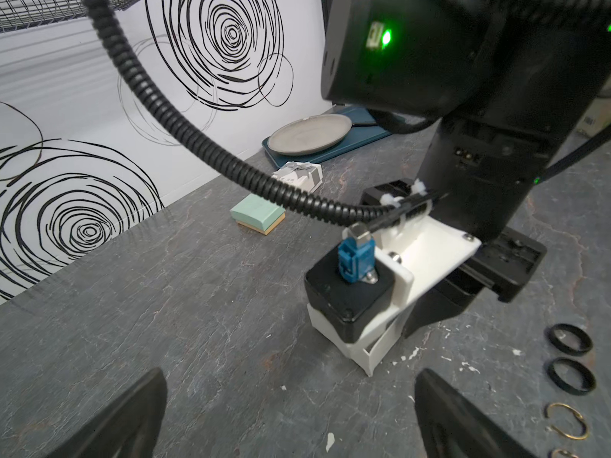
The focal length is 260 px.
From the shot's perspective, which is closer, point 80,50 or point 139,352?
point 139,352

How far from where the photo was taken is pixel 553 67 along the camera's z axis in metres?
0.111

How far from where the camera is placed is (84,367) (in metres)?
0.284

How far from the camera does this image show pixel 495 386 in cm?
20.6

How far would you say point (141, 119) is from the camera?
1.668 feet

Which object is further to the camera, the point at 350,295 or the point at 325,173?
the point at 325,173

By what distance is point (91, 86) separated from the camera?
441mm

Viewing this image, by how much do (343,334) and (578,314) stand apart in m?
0.252

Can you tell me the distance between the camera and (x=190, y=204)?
532 millimetres

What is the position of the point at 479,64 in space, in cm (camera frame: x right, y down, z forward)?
(7.3, -6.5, 11.3)

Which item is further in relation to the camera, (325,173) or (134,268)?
(325,173)

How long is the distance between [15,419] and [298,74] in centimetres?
81.5

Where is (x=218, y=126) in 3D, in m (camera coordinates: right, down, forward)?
(-0.214, -0.235, 0.617)

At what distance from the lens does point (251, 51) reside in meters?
0.620

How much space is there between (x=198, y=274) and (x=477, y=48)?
0.365 m

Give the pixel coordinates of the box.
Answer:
[371, 352]

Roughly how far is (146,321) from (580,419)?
0.411 m

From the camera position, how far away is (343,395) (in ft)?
0.717
